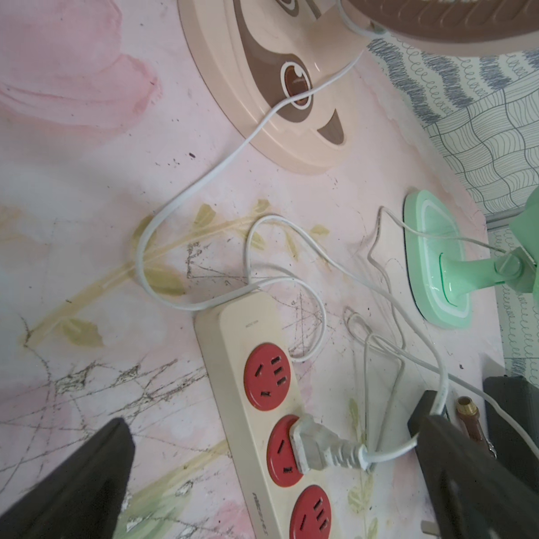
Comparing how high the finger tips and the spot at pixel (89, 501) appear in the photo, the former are higher.
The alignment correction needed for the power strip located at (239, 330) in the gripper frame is 23 millimetres left and 28 millimetres down.
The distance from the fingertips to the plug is 95 millimetres.
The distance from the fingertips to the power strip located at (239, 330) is 90 millimetres.
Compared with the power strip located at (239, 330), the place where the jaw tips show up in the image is lower.
